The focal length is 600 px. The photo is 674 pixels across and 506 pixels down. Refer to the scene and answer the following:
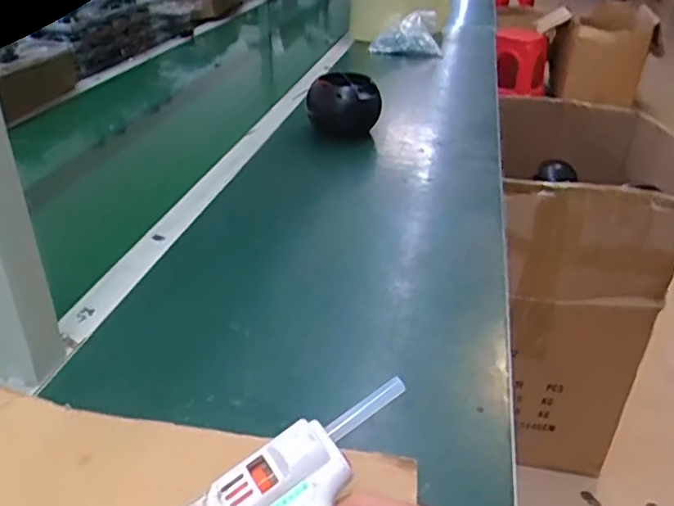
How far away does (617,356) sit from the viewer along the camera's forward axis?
45.21 inches

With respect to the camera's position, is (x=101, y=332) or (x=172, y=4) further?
(x=172, y=4)

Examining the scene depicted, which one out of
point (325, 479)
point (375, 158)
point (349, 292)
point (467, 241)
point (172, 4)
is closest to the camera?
point (325, 479)

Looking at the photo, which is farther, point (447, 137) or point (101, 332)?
point (447, 137)

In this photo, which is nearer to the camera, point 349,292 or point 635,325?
point 349,292

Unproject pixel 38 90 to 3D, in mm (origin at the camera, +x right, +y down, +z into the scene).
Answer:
(-557, -302, 1111)

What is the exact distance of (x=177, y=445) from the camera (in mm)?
454

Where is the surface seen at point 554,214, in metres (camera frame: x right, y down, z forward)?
(0.376, -0.066, 1.034)

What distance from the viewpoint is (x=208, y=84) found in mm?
1901

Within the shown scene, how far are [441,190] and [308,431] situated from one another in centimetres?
63.7

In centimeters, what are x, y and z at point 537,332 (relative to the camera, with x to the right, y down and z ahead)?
(38.8, 15.2, 115.2)

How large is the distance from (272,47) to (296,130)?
1.466 meters

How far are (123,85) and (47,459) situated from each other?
1153 mm

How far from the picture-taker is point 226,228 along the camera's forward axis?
77.0cm

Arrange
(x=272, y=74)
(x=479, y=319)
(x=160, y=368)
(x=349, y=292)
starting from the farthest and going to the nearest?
1. (x=272, y=74)
2. (x=349, y=292)
3. (x=479, y=319)
4. (x=160, y=368)

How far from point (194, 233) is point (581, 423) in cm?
92.2

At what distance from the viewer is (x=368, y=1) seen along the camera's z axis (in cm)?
160.0

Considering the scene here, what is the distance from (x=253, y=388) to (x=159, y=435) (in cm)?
9.0

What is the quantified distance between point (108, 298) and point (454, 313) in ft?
1.183

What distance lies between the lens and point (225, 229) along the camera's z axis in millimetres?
765

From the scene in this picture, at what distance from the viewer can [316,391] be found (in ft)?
1.718

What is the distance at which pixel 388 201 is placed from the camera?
2.931ft

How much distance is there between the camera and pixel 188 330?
598 millimetres
